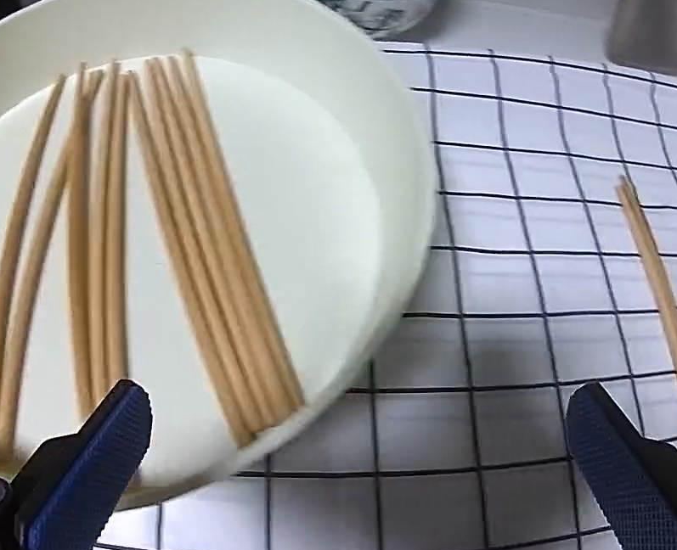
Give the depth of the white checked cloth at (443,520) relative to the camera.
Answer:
20.8 cm
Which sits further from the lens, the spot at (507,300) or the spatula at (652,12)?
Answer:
The spatula at (652,12)
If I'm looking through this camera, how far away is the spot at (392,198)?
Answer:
24.0 cm
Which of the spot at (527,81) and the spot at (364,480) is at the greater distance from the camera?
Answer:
The spot at (527,81)
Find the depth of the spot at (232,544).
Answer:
19.6 cm
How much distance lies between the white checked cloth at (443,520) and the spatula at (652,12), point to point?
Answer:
40.6 cm
